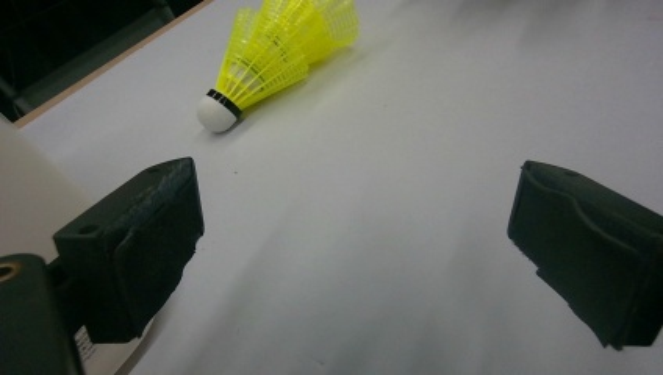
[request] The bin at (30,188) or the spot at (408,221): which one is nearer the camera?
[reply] bin at (30,188)
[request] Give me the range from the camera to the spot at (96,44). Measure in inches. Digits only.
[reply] 60.1
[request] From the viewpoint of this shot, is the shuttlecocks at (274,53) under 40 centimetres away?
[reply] Yes.
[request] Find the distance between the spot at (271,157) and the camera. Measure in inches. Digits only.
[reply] 8.2
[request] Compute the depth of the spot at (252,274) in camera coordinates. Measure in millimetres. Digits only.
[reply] 154
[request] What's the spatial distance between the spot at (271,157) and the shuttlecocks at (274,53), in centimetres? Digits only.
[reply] 7.8
